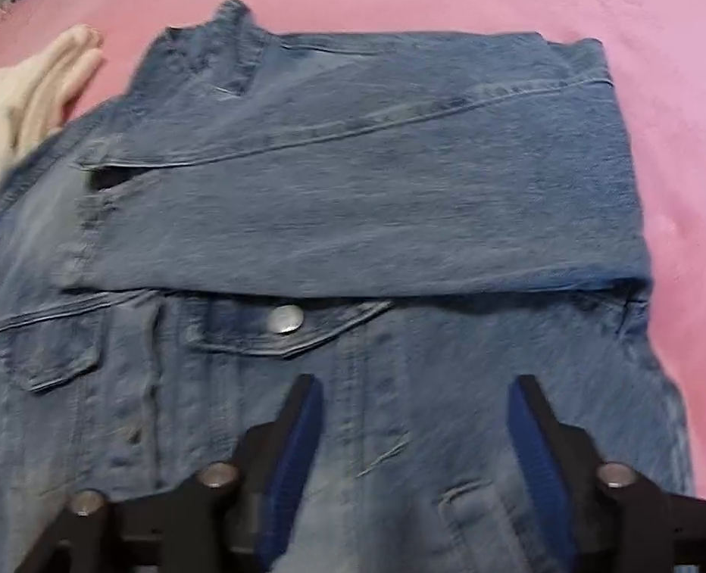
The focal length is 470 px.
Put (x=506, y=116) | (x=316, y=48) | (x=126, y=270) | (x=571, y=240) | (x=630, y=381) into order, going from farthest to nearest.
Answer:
(x=316, y=48) → (x=126, y=270) → (x=506, y=116) → (x=571, y=240) → (x=630, y=381)

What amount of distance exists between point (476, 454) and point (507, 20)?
0.330m

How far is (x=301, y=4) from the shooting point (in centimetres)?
42.2

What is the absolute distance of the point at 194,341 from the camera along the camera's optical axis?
0.266 meters

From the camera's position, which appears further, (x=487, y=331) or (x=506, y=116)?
(x=506, y=116)

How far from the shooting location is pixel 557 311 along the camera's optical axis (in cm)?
21.1

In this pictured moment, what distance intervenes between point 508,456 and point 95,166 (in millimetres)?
382

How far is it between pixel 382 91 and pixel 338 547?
290 millimetres

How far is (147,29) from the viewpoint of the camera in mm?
531

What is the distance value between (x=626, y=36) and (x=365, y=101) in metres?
0.217

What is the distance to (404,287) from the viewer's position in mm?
241

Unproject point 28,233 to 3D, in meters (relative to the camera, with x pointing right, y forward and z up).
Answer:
(-0.324, 0.376, 0.046)

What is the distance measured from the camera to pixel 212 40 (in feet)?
1.339

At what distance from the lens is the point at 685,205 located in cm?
21.3

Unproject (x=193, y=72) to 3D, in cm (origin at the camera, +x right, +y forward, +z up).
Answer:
(-16.5, 41.0, 20.9)

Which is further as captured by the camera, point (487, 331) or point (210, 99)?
point (210, 99)

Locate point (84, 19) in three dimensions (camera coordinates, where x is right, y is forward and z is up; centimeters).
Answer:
(-55.5, 69.6, 51.0)

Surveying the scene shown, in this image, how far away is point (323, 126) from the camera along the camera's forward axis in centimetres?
31.7

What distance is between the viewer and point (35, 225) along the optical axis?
0.377 m

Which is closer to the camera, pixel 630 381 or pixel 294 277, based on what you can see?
pixel 630 381

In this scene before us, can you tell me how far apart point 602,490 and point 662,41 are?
1.206 feet

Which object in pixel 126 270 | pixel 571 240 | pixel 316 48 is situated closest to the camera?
pixel 571 240

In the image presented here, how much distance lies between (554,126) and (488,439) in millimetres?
180
